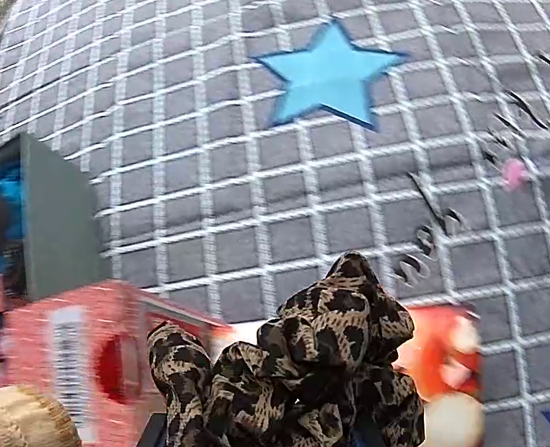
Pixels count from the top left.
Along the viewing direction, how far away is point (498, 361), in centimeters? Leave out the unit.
26.3
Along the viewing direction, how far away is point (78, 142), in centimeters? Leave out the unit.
42.3
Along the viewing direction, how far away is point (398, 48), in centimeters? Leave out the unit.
36.4
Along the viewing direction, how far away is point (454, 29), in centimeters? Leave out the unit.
35.6
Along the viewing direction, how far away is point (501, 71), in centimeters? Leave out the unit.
33.3
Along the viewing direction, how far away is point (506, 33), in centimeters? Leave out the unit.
34.4
